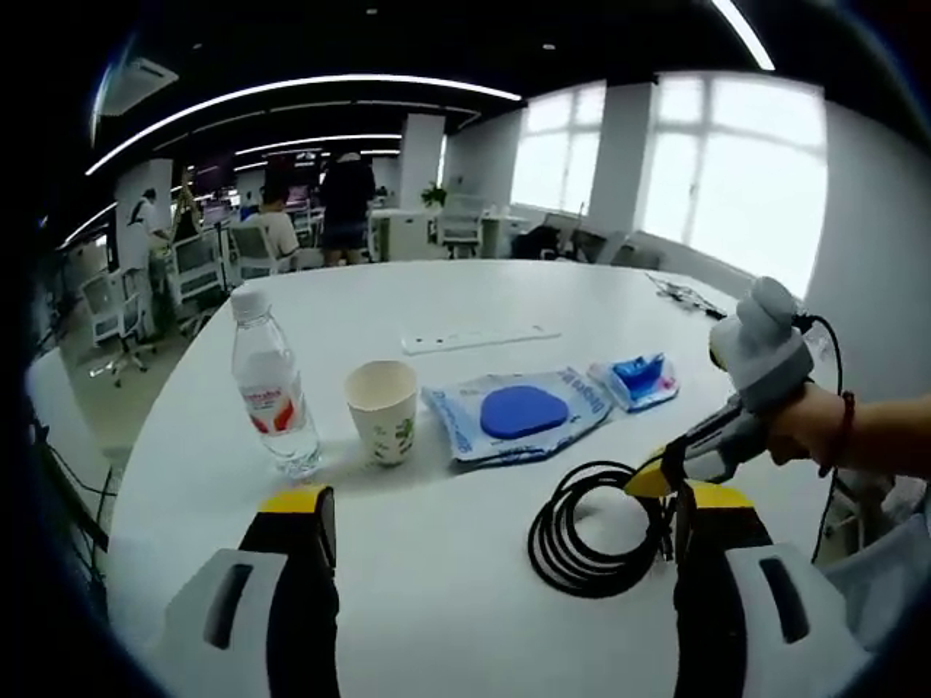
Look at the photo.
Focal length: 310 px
If the paper cup shifted slightly right in the frame, would the horizontal distance between the paper cup and the blue disc shrink?
Yes
Scanning the image left to right, which of the paper cup or the blue disc would the arm reach last?
The blue disc
